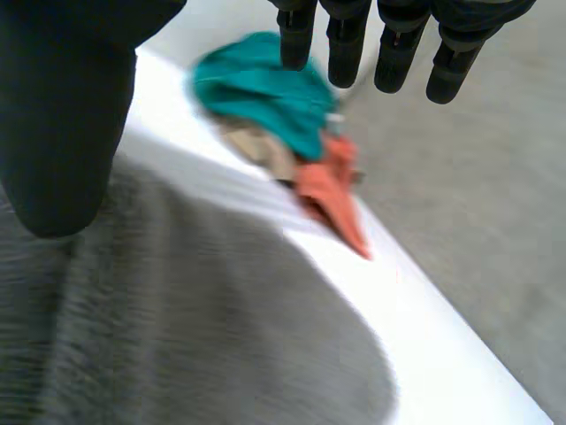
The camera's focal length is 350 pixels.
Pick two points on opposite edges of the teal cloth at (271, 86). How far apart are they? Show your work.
Actual size ~ 21.1 cm
Edge pixels: (207, 54), (325, 113)
Size in the image = sqrt((325 - 207)**2 + (113 - 54)**2) = 132 px
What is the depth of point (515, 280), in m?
0.571
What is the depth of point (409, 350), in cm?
36.7
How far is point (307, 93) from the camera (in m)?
0.553
